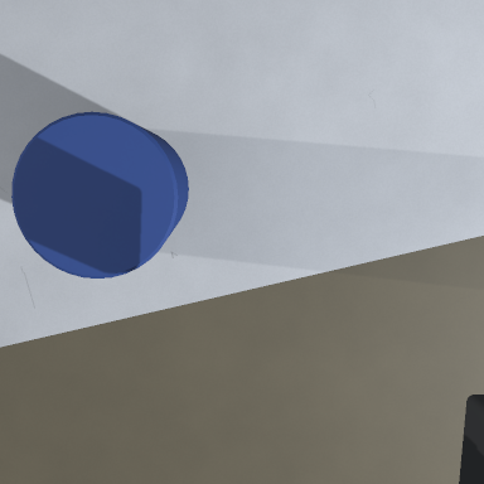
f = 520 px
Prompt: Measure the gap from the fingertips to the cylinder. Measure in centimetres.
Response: 8.1 centimetres

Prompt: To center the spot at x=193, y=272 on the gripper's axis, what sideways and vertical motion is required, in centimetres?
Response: Left by 0.6 centimetres, up by 1.4 centimetres

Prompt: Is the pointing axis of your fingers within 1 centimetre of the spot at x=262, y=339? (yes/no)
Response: No

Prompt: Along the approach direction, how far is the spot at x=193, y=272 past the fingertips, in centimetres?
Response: 11.7 centimetres

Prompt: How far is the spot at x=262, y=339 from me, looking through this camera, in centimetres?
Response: 22.9 centimetres

